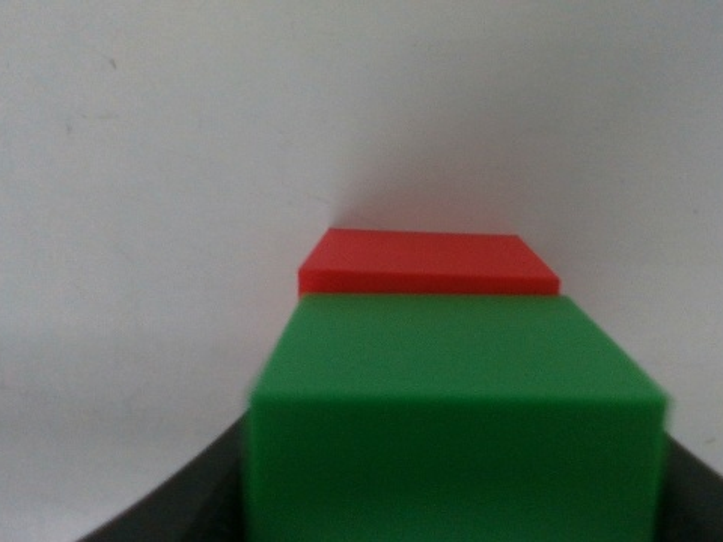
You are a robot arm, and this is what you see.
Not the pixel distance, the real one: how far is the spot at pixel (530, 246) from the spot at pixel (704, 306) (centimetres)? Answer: 4.7 cm
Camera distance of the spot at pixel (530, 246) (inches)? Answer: 6.8 in
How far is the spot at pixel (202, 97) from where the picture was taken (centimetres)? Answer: 17.2 cm
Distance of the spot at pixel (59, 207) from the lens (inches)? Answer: 7.0 in
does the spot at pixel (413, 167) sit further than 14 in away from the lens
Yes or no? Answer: no
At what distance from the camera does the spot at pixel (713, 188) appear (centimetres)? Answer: 16.6 cm
